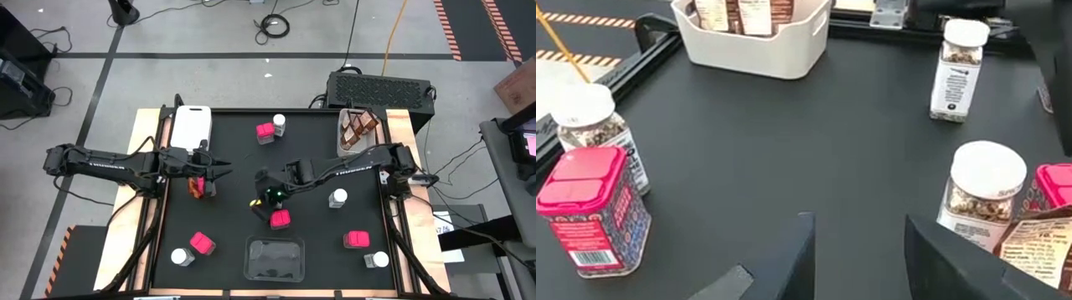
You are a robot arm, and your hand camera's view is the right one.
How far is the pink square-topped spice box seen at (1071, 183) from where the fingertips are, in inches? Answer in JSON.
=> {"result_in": 9.4}
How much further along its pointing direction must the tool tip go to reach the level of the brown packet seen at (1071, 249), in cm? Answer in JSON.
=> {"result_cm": 11.8}
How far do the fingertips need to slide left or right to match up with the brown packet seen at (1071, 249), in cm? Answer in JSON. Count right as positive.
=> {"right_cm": 14.1}
